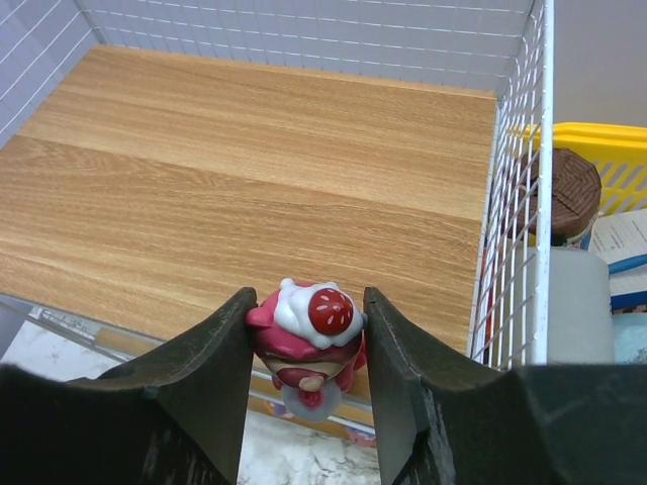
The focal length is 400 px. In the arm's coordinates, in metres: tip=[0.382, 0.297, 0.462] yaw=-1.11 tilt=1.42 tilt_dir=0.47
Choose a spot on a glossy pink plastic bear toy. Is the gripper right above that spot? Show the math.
Glossy pink plastic bear toy: at (306, 327)
Going straight down, the gripper lands at: (310, 297)
Offset right in the image ≈ 0.002 m
Offset up in the image ≈ -0.019 m
Image right, in the arm's axes = (cos(yaw), sin(yaw)) = (cos(-1.11), sin(-1.11)) = (0.445, -0.896)
Image up, in the arm's axes = (-sin(yaw), cos(yaw)) = (0.896, 0.445)
Move = offset right × image right + offset up × image up = 0.002 × (0.445, -0.896) + (-0.019) × (0.896, 0.445) = (-0.016, -0.010) m
Target = tip + move = (0.382, 0.297) + (-0.016, -0.010) = (0.366, 0.287) m
Length of the move = √((-0.016)² + (-0.010)²) = 0.019 m
Lined up (within 0.02 m)? 0.019 < 0.02, so yes
